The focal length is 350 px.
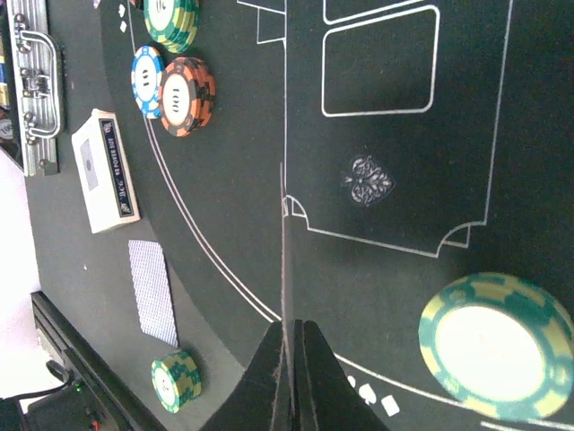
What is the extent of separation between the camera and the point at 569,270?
0.320 ft

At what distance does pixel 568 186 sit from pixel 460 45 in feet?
0.17

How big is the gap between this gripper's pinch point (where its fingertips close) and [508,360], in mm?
60

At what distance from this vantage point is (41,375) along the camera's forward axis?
2.274ft

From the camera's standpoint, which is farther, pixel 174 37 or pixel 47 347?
pixel 47 347

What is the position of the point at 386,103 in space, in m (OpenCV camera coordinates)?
(0.037, -0.041, 0.127)

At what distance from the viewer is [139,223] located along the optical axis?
28.7 centimetres

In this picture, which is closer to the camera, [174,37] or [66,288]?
[174,37]

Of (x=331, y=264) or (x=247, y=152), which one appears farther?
(x=247, y=152)

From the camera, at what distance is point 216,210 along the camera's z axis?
20.8cm

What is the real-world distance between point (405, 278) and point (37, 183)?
553 millimetres

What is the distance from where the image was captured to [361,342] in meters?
0.15

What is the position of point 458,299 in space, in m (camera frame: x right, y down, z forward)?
(0.052, 0.025, 0.103)

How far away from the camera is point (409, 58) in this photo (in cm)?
11.9

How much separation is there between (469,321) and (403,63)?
0.284 feet

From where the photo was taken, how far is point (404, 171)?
0.13 metres

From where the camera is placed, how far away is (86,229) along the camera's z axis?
0.38 m

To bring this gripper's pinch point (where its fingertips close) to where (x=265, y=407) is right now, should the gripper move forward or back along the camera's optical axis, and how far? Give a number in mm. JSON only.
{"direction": "back", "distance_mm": 42}

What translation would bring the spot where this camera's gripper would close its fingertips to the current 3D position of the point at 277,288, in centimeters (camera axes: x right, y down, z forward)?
(-0.6, 0.4, 8.6)

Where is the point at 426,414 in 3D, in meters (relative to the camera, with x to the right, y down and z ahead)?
(0.056, 0.077, 0.135)

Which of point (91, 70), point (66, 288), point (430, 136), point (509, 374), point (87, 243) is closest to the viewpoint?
point (509, 374)

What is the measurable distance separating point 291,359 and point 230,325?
15.3 cm

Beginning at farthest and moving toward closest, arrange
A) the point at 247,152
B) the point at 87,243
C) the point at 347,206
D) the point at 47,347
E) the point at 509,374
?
1. the point at 47,347
2. the point at 87,243
3. the point at 247,152
4. the point at 347,206
5. the point at 509,374

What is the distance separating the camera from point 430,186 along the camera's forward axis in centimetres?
12.1

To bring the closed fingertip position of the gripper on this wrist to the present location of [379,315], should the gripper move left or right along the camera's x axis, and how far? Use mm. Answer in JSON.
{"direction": "right", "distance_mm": 36}

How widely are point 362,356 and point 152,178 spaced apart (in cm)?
18.8
